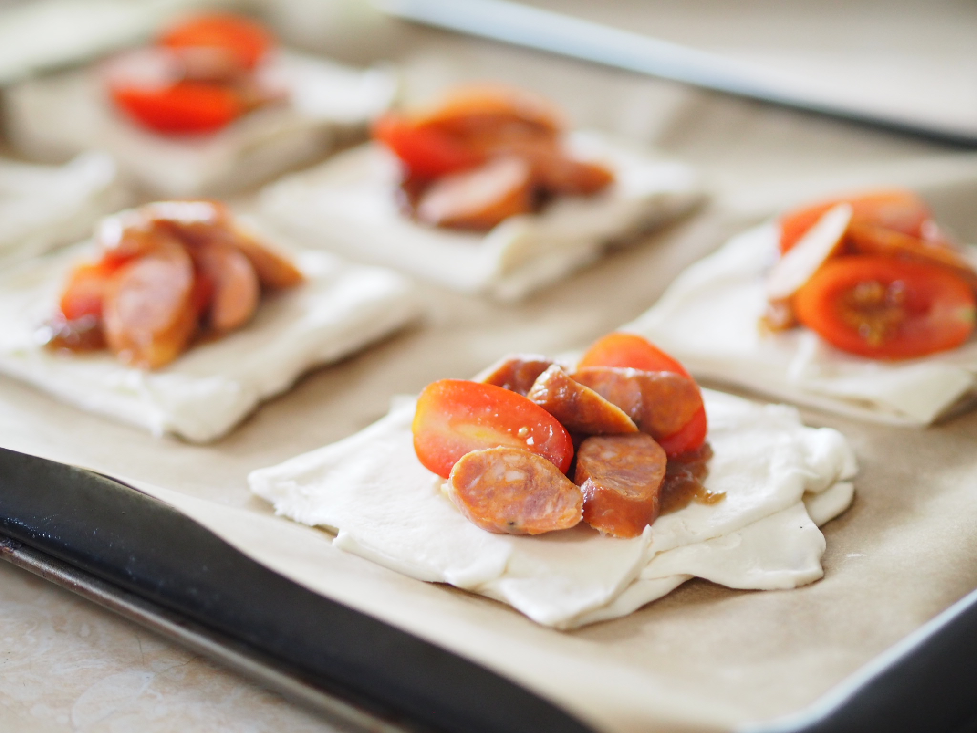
> Is the chorizo slice at [514, 493] located more distant from the camera compared to point [497, 193]?
no
> Please tell me the depth of the red tomato slice at [483, 424] as seen from the camera. Reply in plain English.
The range from the camera to the red tomato slice at [483, 424] is 32.0 cm.
> I'm checking: the raw puff pastry dough at [581, 561] further than 10 cm from the camera?
yes
